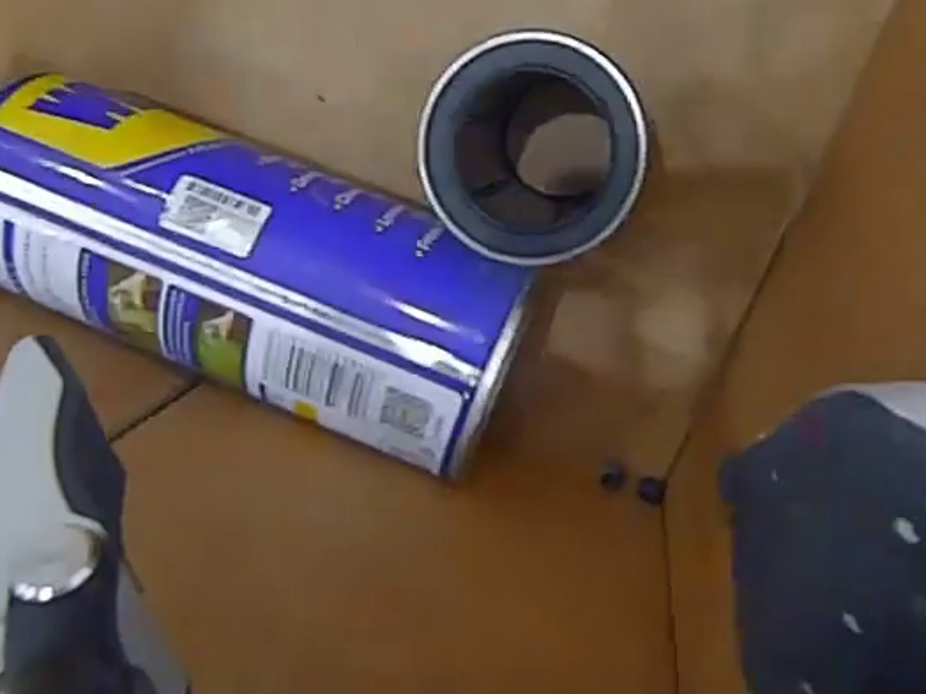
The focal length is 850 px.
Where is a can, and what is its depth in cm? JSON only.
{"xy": [273, 276], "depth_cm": 21.0}
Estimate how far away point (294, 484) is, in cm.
21.1
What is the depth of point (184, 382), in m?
0.237
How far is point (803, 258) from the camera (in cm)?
21.7
